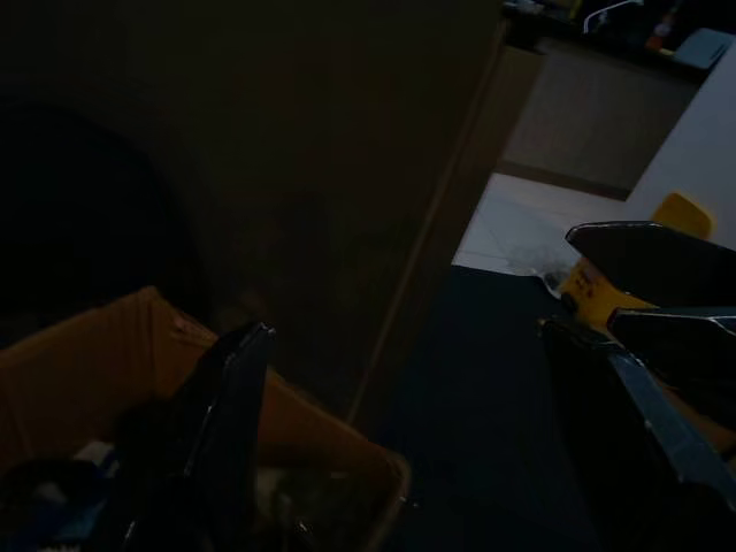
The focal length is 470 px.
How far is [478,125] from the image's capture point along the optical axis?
1.561ft

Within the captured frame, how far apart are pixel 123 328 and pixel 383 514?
0.284 metres

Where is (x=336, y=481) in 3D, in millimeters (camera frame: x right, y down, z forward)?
(-31, 175, 390)

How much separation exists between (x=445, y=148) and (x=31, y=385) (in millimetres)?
432

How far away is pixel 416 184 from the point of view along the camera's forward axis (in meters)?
0.518

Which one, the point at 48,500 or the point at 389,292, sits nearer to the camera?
the point at 48,500

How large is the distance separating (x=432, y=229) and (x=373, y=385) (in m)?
0.281

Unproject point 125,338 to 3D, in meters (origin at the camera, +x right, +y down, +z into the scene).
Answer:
(-0.232, 0.062, 0.436)

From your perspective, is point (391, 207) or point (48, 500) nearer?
point (48, 500)

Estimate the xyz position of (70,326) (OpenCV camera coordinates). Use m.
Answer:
(-0.250, 0.044, 0.383)

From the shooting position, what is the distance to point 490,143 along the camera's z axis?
488mm

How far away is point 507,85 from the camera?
0.454m

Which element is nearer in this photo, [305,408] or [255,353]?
[255,353]

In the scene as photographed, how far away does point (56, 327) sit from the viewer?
1.231 feet

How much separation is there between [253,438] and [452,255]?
0.492m

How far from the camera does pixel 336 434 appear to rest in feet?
1.264

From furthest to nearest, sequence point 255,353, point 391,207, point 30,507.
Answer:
point 391,207, point 30,507, point 255,353

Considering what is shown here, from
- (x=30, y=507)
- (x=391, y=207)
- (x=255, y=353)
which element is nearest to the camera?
(x=255, y=353)

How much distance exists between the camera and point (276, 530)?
0.368 m

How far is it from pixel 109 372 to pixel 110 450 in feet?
0.239

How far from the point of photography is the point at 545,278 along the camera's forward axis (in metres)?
1.594

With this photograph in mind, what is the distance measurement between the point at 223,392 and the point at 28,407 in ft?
1.329

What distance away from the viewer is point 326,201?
0.527 m
